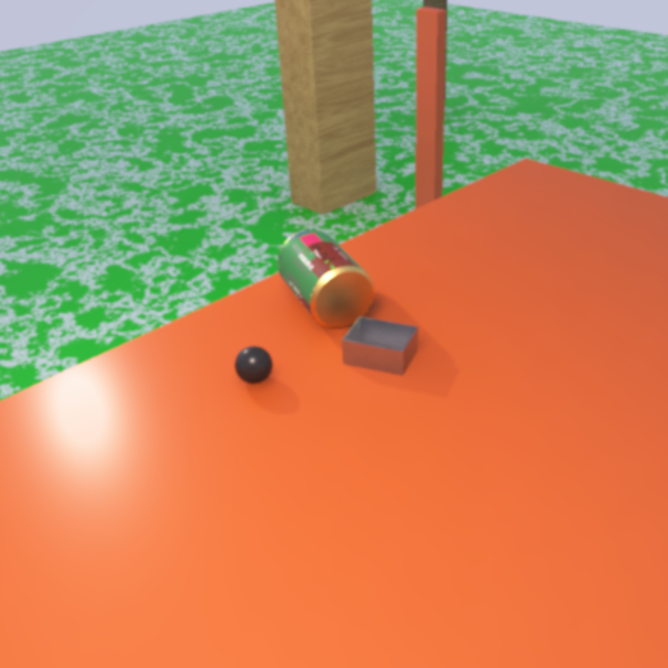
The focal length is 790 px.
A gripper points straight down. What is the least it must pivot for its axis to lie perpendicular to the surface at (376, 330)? about 90°
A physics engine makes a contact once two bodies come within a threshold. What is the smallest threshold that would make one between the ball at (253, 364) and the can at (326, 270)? about 0.08 m
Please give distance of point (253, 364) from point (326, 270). about 0.13 m
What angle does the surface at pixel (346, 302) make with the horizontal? about 90°
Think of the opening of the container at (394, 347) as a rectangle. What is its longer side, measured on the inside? about 0.06 m
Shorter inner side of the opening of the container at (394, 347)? about 0.04 m
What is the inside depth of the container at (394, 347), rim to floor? about 0.03 m
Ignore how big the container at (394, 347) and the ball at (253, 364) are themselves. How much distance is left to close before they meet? about 0.07 m
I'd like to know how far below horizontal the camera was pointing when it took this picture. about 33°
